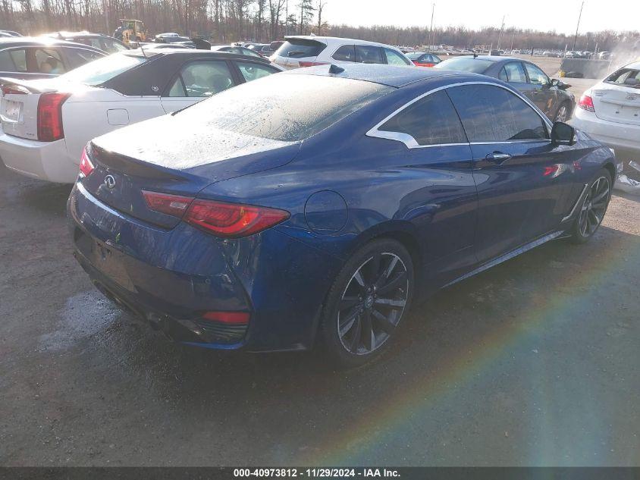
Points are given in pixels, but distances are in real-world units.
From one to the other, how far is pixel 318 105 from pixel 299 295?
1.17 metres

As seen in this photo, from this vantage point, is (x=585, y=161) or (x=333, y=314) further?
(x=585, y=161)

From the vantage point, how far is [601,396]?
271 cm

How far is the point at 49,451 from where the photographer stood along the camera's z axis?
218 centimetres

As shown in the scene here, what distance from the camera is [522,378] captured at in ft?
9.31

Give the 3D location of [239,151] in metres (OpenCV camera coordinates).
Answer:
(-0.39, -0.43, 2.43)

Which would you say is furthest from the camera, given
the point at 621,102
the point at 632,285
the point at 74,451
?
the point at 621,102

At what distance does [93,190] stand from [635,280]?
4.16 m

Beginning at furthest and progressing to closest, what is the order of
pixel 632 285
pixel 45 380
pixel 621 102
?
pixel 621 102 > pixel 632 285 > pixel 45 380

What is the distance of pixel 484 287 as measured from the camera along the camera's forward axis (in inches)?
155

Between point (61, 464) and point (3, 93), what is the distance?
421 centimetres

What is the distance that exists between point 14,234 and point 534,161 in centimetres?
447

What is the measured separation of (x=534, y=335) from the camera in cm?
329

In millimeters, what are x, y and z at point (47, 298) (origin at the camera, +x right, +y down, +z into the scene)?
(-1894, 406, 3460)

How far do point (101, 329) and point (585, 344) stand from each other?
3072mm

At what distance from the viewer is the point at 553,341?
10.6ft

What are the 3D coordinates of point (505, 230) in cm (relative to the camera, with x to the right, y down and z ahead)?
(133, -7, 357)

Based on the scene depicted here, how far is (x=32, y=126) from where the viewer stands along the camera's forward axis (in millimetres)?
4662

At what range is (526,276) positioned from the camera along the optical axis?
4.18m

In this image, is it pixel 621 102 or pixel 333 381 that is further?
pixel 621 102

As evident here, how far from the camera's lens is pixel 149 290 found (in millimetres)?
2292

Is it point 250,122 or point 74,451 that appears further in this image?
point 250,122

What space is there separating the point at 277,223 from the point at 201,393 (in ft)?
3.44
